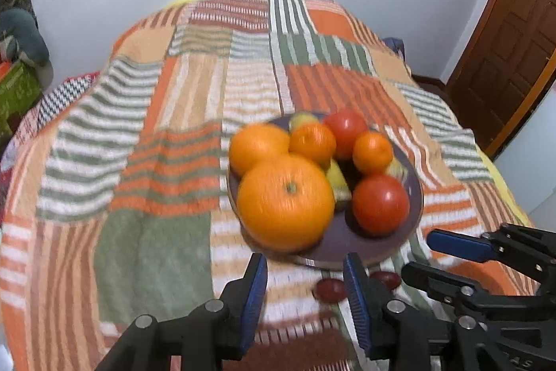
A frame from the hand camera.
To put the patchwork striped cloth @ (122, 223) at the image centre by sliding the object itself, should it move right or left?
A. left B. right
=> B. right
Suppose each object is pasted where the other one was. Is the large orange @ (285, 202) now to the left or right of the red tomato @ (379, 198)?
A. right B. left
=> A. right
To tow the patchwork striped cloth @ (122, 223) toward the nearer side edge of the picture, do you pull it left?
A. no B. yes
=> B. yes
